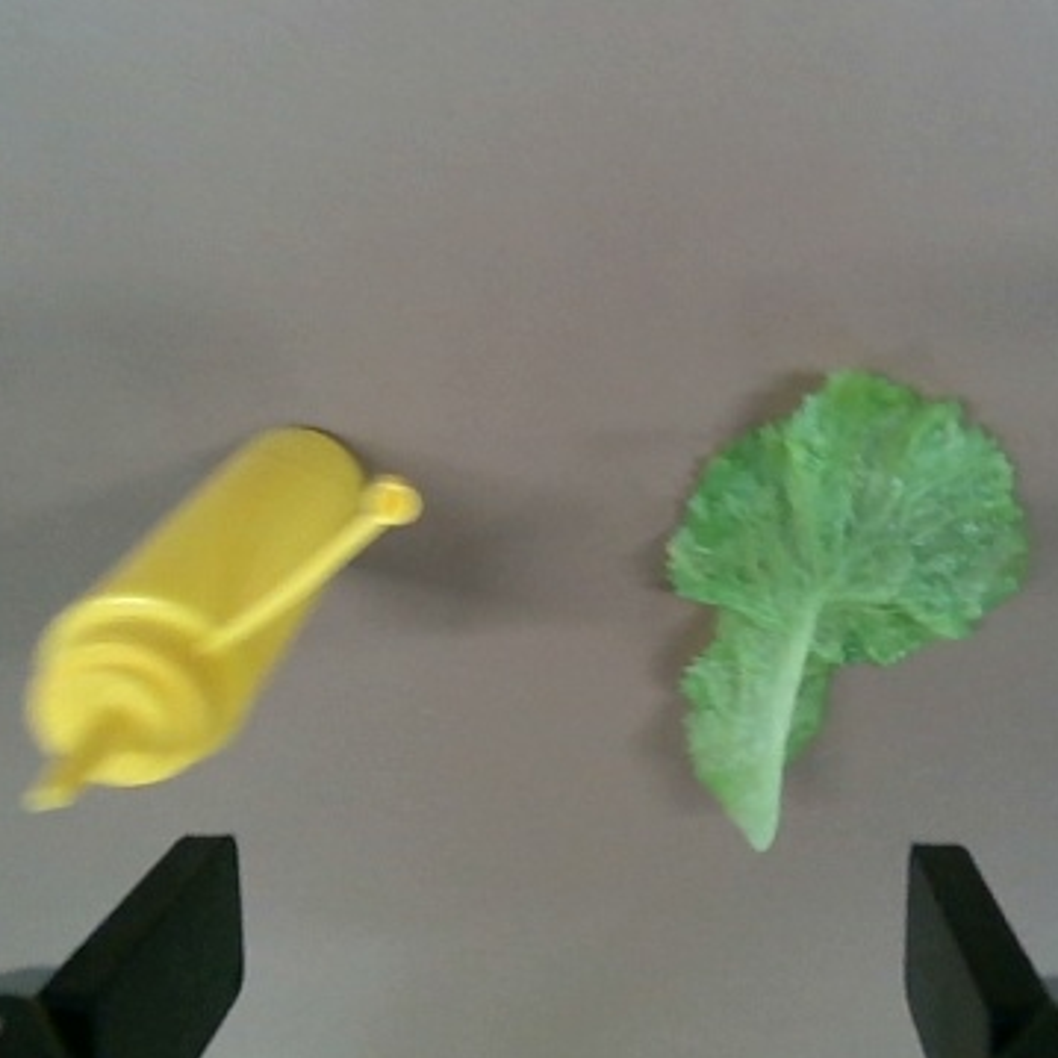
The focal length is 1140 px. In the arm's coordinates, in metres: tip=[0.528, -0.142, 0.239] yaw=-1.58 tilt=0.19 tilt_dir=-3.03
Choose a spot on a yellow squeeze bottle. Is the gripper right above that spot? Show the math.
Yellow squeeze bottle: at (157, 658)
Going straight down, the gripper lands at: (601, 420)
Gap right in the picture ≈ -0.098 m
Gap up in the picture ≈ -0.013 m
Picture right, in the arm's axes = (cos(yaw), sin(yaw)) = (cos(-1.58), sin(-1.58)) = (-0.009, -1.000)
Picture up, in the arm's axes = (-sin(yaw), cos(yaw)) = (1.000, -0.009)
Move = gap right · picture right + gap up · picture up = -0.098 · (-0.009, -1.000) + (-0.013) · (1.000, -0.009) = (-0.012, 0.098) m
New position = tip + move = (0.528, -0.142) + (-0.012, 0.098) = (0.516, -0.044) m
Distance to move = √((-0.012)² + 0.098²) = 0.099 m
Lined up (within 0.02 m)? 0.099 ≥ 0.02, so no
